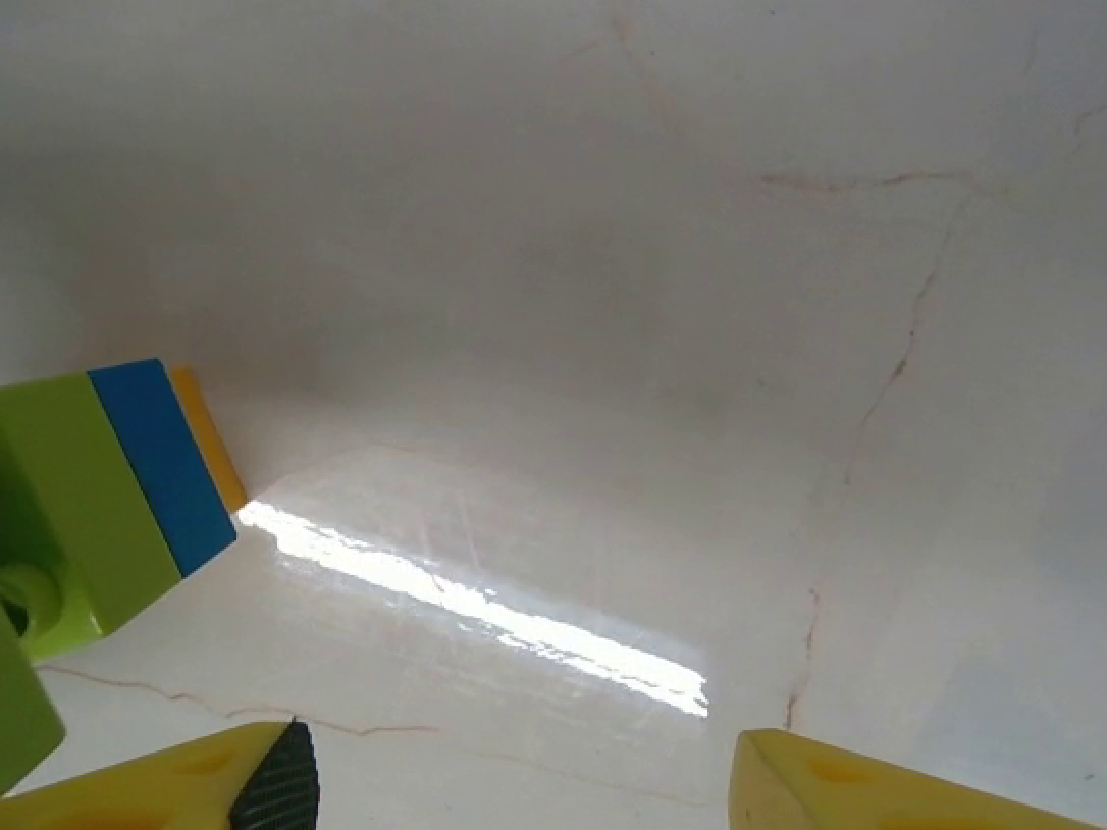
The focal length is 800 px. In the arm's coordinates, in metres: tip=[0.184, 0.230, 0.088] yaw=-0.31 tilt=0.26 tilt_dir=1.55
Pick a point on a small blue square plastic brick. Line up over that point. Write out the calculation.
Small blue square plastic brick: at (194, 521)
Going straight down, the gripper lands at: (546, 559)
Gap right in the picture: about -0.061 m
Gap up in the picture: about 0.015 m
Picture right, in the arm's axes = (cos(yaw), sin(yaw)) = (cos(-0.31), sin(-0.31)) = (0.952, -0.305)
Picture up, in the arm's axes = (-sin(yaw), cos(yaw)) = (0.305, 0.952)
Move = gap right * picture right + gap up * picture up = -0.061 * (0.952, -0.305) + 0.015 * (0.305, 0.952) = (-0.053, 0.033) m
New position = tip + move = (0.184, 0.230) + (-0.053, 0.033) = (0.131, 0.263) m
Length of the move = sqrt((-0.053)^2 + 0.033^2) = 0.062 m
Lined up to begin with (within 0.02 m)? 0.062 >= 0.02, so no
